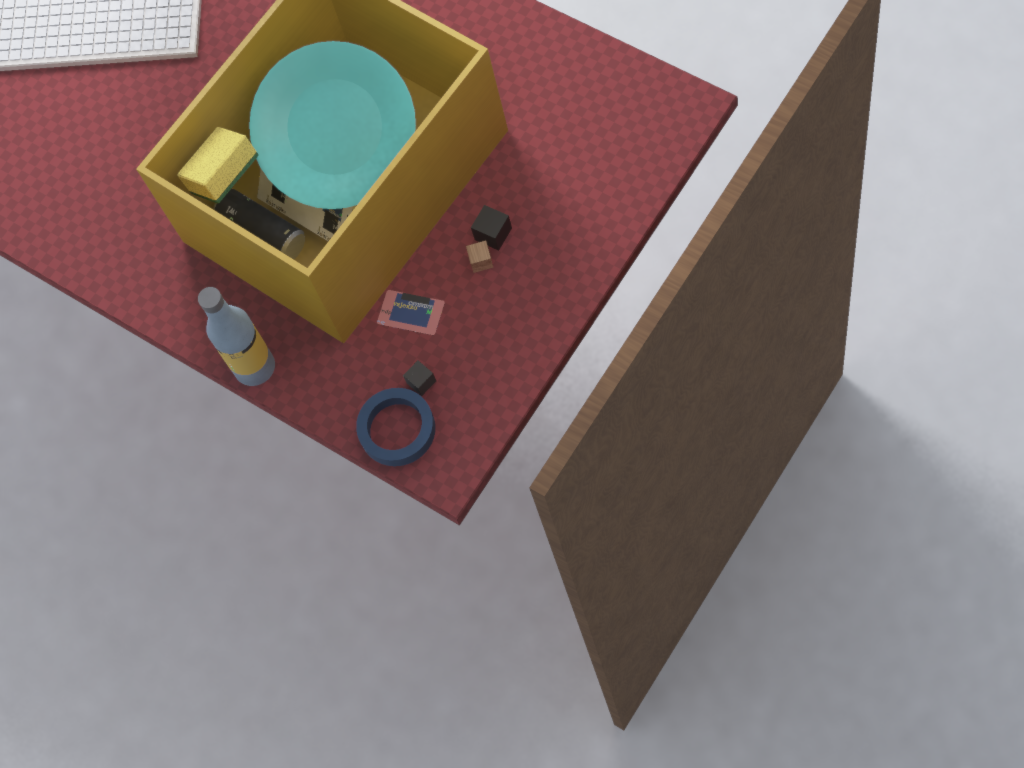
The depth of the block at x=479, y=256 is 2.60 m.
The bottle at x=236, y=339 sits 2.47 m from the camera.
Looking at point x=359, y=484 and the sponge at x=218, y=164, the one further back is point x=359, y=484.
